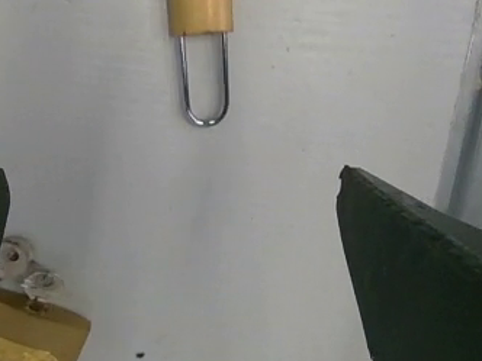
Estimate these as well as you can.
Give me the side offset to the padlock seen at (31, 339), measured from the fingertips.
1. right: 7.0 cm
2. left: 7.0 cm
2. left: 7.0 cm
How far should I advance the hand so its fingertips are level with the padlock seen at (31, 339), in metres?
0.012 m
